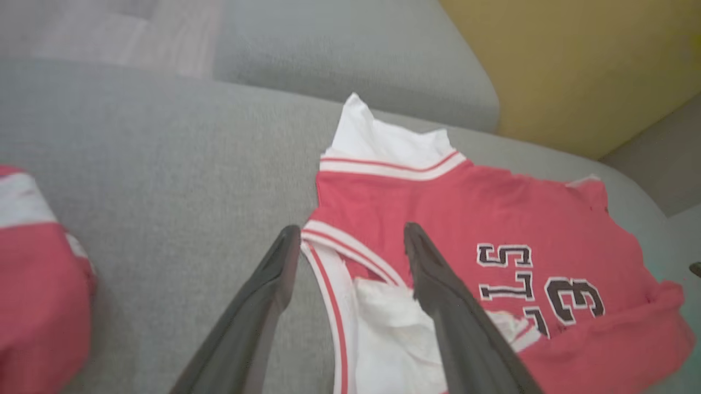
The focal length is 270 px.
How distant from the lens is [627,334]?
0.249m

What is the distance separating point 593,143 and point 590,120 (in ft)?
0.316

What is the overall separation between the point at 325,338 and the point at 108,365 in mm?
113

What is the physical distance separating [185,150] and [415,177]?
201 mm

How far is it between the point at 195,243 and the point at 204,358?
0.430ft

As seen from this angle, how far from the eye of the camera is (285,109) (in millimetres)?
278

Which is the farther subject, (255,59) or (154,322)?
(255,59)

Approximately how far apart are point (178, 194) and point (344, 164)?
12.8 centimetres

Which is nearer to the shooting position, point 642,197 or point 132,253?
point 132,253

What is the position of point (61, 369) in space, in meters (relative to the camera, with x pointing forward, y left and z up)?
(0.094, 0.110, -0.061)

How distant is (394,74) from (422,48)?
0.110 m

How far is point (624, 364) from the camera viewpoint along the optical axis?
22.7 centimetres

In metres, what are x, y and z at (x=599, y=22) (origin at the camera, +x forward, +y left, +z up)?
(0.444, -0.442, 0.331)

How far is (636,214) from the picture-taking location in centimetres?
42.6

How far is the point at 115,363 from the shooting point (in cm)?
12.9

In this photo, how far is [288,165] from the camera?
0.231 meters

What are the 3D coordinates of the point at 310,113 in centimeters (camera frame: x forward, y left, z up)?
(28.8, 4.2, 10.3)

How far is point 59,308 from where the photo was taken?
3.80 inches

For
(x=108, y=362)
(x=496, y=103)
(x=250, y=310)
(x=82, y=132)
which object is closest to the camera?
(x=250, y=310)

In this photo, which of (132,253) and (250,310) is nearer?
(250,310)

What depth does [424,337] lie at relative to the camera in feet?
0.584

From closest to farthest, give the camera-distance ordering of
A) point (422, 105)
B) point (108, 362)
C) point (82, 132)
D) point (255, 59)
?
point (108, 362) < point (82, 132) < point (255, 59) < point (422, 105)

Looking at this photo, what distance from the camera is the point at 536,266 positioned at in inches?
9.95
